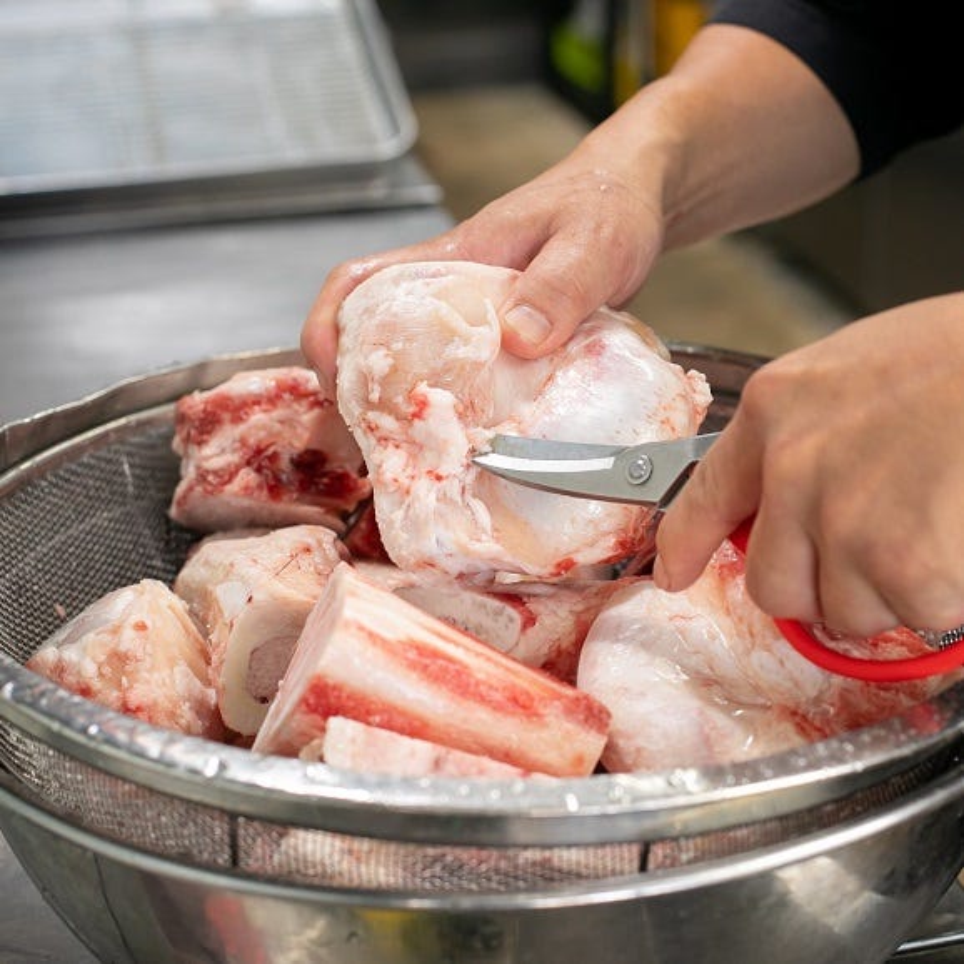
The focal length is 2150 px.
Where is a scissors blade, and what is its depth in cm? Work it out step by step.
Pixel: (599, 467)
Opposite edges: (474, 461), (691, 469)
Size in the image = √((691 - 474)² + (469 - 461)²) = 217 px
Real size ≈ 7.9 cm
Depth = focal length × real size / size in the image = 2150 × 7.9 / 217 = 78.3 cm
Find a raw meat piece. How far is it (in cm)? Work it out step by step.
Pixel: (486, 392)
Opposite edges: (339, 356), (649, 512)
Size in the image = √((649 - 339)² + (512 - 356)²) = 347 px
Real size ≈ 13.4 cm
Depth = focal length × real size / size in the image = 2150 × 13.4 / 347 = 83.0 cm
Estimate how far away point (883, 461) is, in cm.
67.4
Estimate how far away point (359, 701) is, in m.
0.734
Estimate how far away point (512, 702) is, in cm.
74.5
